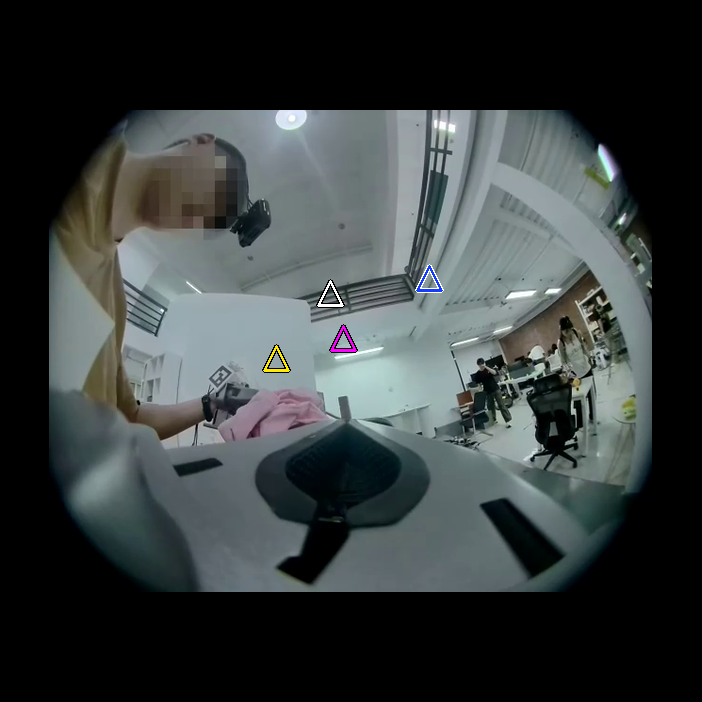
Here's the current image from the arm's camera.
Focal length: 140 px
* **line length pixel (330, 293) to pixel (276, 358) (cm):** 283
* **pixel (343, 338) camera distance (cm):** 317
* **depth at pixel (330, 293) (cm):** 343
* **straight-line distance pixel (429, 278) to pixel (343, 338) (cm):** 206
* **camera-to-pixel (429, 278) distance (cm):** 203
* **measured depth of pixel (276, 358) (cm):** 103
